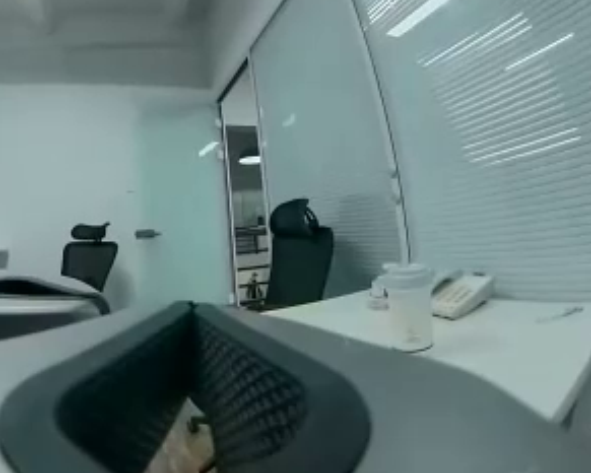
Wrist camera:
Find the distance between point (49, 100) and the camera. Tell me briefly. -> About 6.7 feet from the camera.
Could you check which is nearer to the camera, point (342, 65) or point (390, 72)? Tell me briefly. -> Point (390, 72), by the look of it.
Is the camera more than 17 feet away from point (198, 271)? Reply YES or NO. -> NO.
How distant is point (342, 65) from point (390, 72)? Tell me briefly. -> Looks like 1.0 feet.
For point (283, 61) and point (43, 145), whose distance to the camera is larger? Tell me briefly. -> point (43, 145)
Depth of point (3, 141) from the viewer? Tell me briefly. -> I'd say 6.1 feet.
